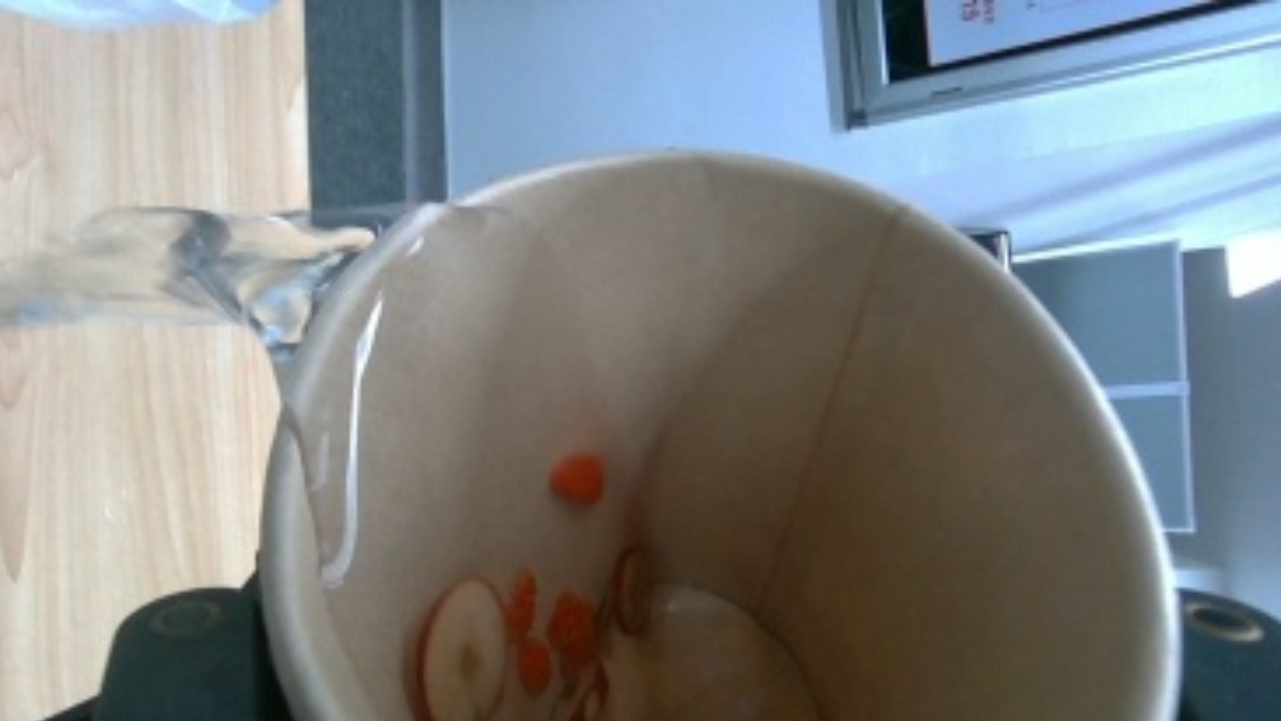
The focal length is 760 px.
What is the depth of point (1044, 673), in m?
0.070
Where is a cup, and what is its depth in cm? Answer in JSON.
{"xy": [929, 435], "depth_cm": 9.0}
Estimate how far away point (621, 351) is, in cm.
11.2
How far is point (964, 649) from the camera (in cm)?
8.3
